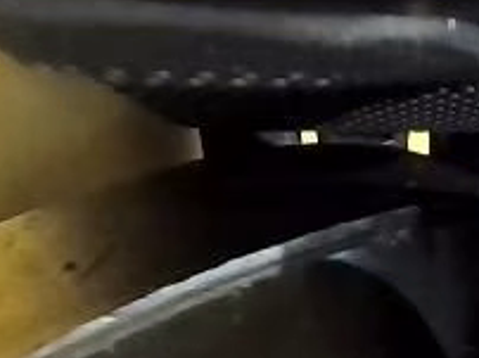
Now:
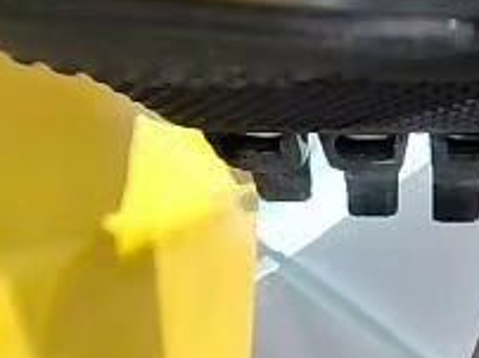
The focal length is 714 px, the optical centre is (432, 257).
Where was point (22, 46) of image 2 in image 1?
on the gripper
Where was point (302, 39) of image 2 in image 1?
on the gripper
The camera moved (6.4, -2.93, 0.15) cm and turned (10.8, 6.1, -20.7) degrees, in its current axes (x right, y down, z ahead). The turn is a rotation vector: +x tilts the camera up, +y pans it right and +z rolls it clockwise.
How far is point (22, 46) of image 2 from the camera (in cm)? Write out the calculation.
Same point in image 1: it moves with the camera, so can't triangulate
Depth ≈ 6.2 cm
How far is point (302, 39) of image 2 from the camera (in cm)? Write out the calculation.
Same point in image 1: it moves with the camera, so can't triangulate
Depth ≈ 6.0 cm
